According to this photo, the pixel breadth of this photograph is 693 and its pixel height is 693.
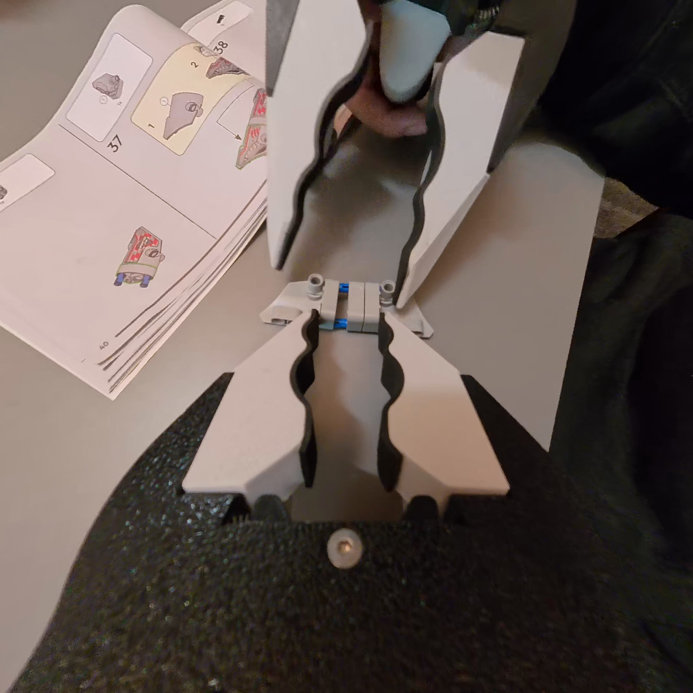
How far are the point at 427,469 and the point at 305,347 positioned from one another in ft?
0.194

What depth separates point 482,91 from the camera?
0.347ft

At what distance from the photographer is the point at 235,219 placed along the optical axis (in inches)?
6.32

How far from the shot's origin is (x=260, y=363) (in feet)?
0.327

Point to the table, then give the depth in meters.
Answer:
(111, 469), 0.127 meters

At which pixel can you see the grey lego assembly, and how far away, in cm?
(348, 304), 14.7 cm

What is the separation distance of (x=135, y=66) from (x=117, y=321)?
0.473 feet

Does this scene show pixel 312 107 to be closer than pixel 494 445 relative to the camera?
No

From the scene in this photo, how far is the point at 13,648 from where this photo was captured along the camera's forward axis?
4.24 inches

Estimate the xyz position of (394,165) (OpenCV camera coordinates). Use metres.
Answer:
(0.030, -0.116, 0.189)

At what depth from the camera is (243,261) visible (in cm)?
16.1

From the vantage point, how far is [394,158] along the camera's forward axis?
0.624ft

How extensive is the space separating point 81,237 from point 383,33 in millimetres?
172

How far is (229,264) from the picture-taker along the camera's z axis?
0.522 ft

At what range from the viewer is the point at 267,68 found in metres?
0.106

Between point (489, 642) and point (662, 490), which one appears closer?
point (489, 642)

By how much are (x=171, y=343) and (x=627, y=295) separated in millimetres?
281

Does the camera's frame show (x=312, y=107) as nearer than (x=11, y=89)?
Yes

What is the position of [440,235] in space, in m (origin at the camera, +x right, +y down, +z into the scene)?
(0.040, -0.047, 0.124)
